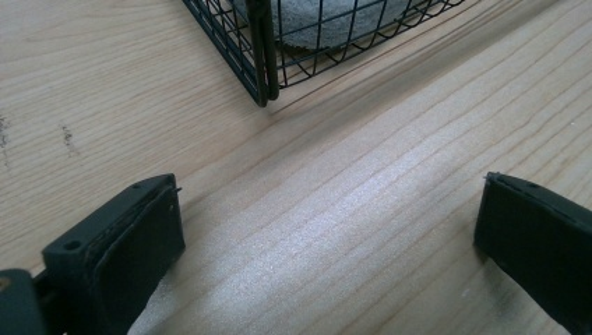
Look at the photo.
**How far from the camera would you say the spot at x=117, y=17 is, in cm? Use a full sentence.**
Looking through the camera, the spot at x=117, y=17 is about 14.5 cm away.

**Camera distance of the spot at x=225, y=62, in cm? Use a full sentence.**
Relative to the camera, the spot at x=225, y=62 sits at a depth of 13.2 cm.

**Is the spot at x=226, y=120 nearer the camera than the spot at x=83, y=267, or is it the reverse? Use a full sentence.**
From the camera's viewpoint, the closer of the spot at x=226, y=120 and the spot at x=83, y=267 is the spot at x=83, y=267.

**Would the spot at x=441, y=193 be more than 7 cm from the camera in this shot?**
Yes

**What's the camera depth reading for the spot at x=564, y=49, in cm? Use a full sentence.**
In this image, the depth of the spot at x=564, y=49 is roughly 13.3 cm.

